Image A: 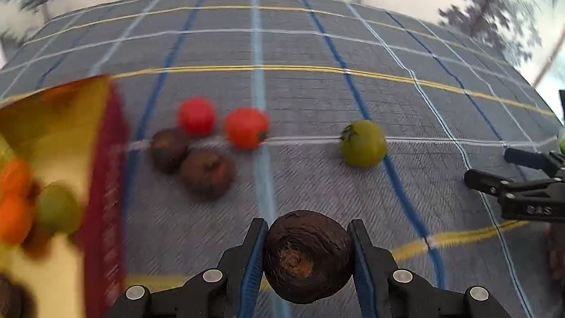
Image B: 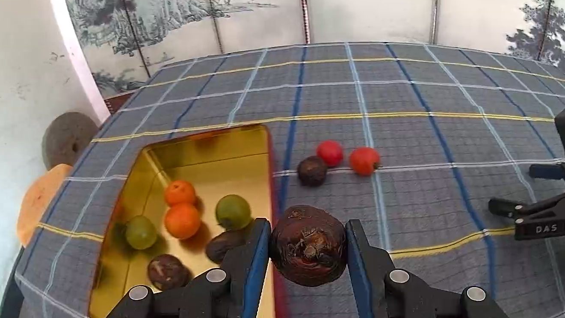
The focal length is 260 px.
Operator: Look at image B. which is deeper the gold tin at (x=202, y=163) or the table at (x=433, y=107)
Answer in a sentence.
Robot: As for the gold tin at (x=202, y=163) and the table at (x=433, y=107), the farther away is the table.
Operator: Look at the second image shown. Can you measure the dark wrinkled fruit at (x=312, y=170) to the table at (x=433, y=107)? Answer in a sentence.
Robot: The real-world distance between the dark wrinkled fruit at (x=312, y=170) and the table at (x=433, y=107) is approximately 24.5cm.
